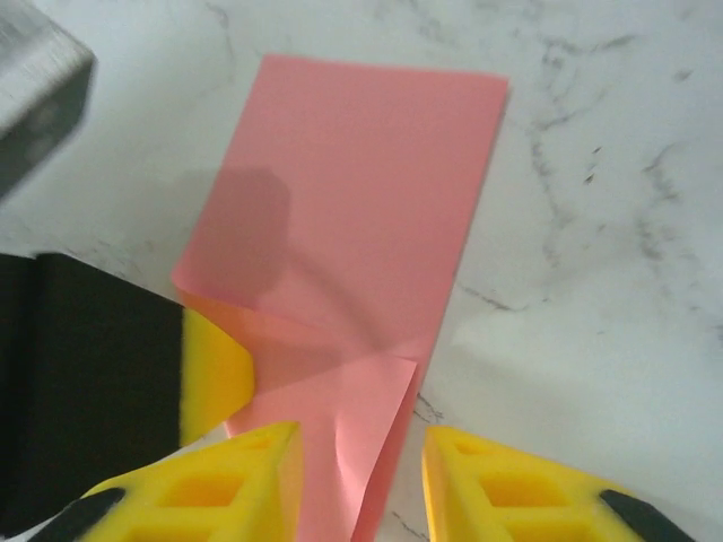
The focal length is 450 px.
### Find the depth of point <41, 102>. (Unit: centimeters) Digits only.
11.5

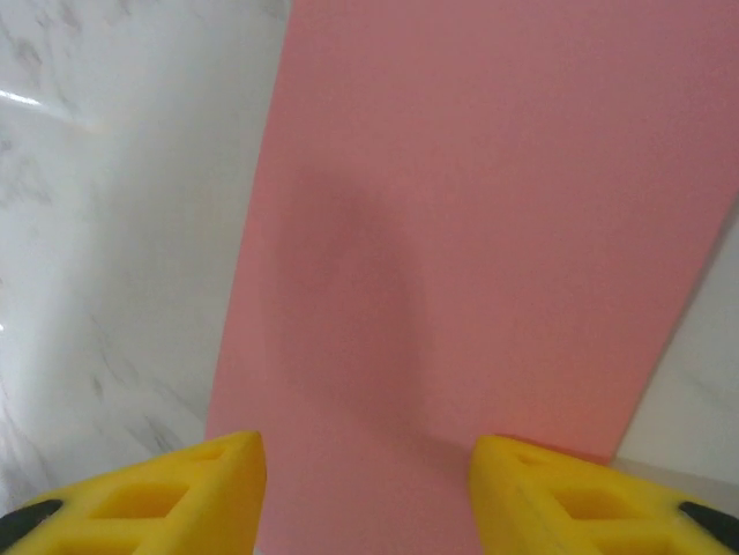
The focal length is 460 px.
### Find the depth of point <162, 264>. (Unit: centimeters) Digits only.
14.6

